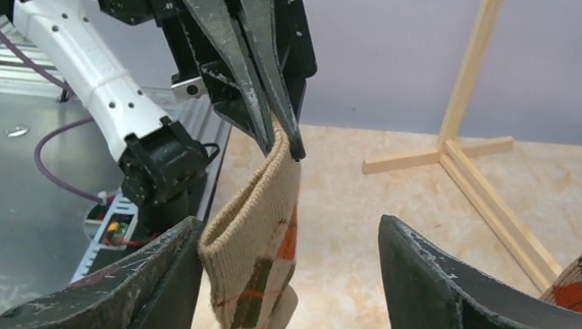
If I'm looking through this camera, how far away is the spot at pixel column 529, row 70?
approximately 736 mm
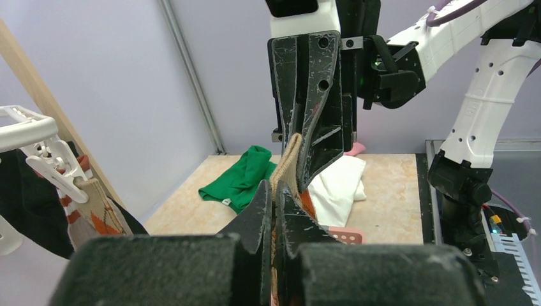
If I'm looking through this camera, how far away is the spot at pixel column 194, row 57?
approximately 937 mm
